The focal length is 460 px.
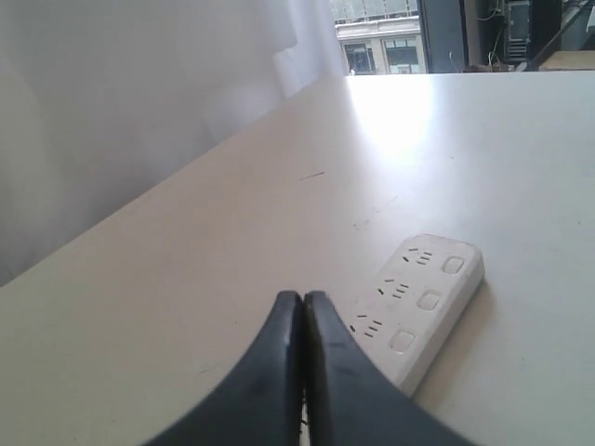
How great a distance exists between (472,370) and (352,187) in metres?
0.309

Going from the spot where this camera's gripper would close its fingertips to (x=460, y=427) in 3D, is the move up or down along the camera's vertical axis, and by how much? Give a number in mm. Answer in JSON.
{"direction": "down", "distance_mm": 111}

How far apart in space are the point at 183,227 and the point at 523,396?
1.511 ft

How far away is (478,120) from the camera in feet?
2.163

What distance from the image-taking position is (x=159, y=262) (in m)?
0.572

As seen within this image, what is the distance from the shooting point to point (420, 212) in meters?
0.504

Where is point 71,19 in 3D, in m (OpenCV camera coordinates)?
(-0.321, -0.260, 0.659)

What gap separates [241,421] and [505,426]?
0.923ft

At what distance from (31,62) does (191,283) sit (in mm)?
390

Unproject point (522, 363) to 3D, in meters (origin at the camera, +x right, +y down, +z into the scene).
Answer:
(0.155, 0.111, 0.318)

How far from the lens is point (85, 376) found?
1.420ft

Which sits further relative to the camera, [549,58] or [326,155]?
[549,58]

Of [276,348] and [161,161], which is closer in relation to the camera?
[276,348]

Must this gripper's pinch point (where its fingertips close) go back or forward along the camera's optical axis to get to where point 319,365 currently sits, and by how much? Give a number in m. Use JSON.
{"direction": "back", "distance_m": 0.037}

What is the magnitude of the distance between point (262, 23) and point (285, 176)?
16.52 inches

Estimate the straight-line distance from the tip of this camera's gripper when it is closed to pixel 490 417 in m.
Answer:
0.236

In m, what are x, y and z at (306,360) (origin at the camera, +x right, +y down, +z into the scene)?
(0.002, 0.034, 0.098)

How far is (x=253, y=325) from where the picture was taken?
427 mm

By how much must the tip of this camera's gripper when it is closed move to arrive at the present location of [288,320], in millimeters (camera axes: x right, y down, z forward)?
(-3, -7, -21)

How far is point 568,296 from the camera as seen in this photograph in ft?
1.162

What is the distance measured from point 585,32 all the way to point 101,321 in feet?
9.503

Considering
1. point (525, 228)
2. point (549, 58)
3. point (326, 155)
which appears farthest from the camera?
point (549, 58)

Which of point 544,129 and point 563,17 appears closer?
point 544,129

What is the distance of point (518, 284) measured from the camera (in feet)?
1.243

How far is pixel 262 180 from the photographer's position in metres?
0.691

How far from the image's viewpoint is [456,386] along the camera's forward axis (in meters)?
0.317

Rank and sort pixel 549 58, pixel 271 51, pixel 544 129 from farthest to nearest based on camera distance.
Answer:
pixel 549 58 → pixel 271 51 → pixel 544 129
